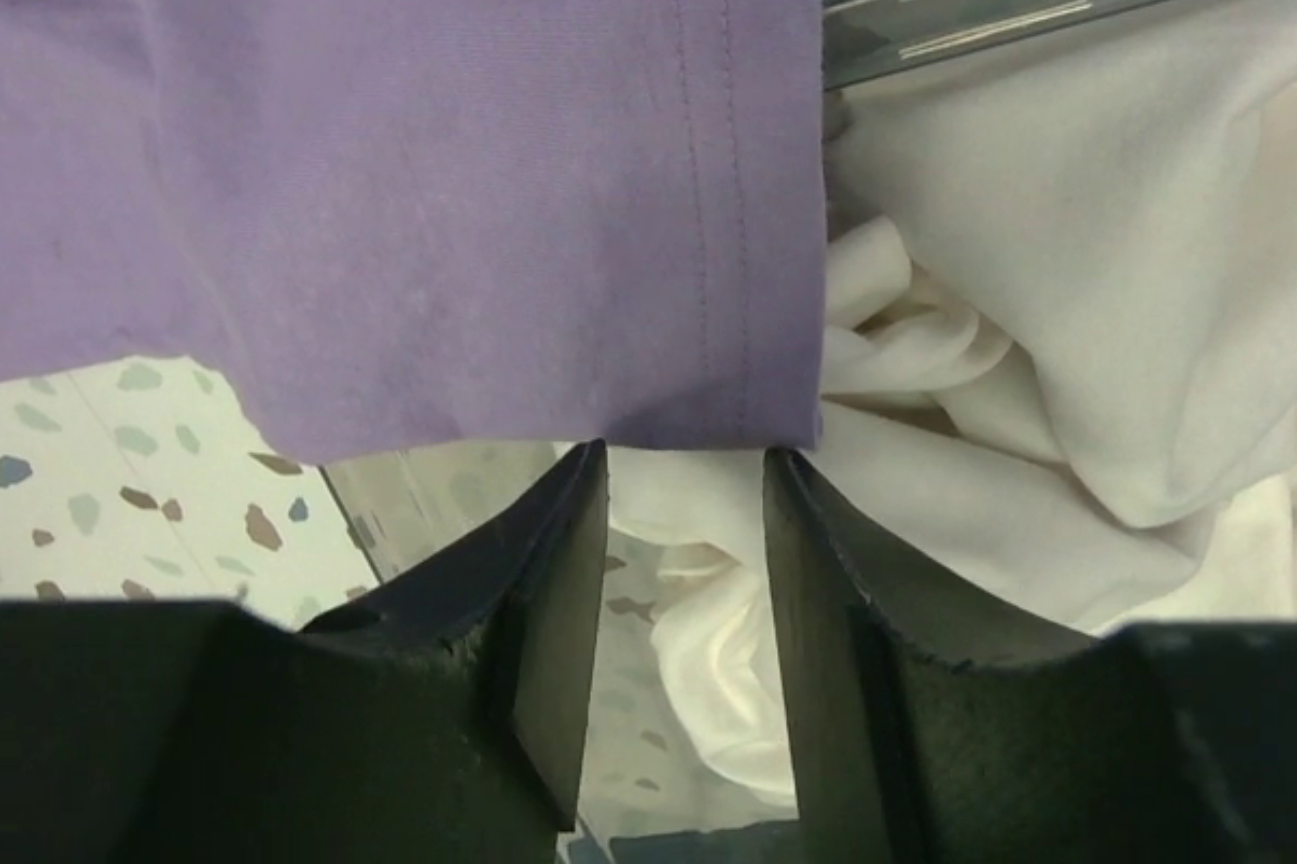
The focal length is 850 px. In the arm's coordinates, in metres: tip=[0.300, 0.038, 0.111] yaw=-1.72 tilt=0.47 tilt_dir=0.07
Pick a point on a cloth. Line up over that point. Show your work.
Cloth: at (419, 130)
Where the gripper would land: (685, 455)
Error right in the picture ≈ -0.043 m
Error up in the picture ≈ 0.056 m
Picture right, in the arm's axes = (cos(yaw), sin(yaw)) = (cos(-1.72), sin(-1.72)) = (-0.149, -0.989)
Picture up, in the arm's axes = (-sin(yaw), cos(yaw)) = (0.989, -0.149)
Move = error right * picture right + error up * picture up = -0.043 * (-0.149, -0.989) + 0.056 * (0.989, -0.149) = (0.062, 0.034) m
Goal = tip + move = (0.300, 0.038) + (0.062, 0.034) = (0.362, 0.072) m
Distance to move = sqrt(0.062^2 + 0.034^2) = 0.071 m
Lined up before moving (within 0.02 m)? 0.071 >= 0.02, so no
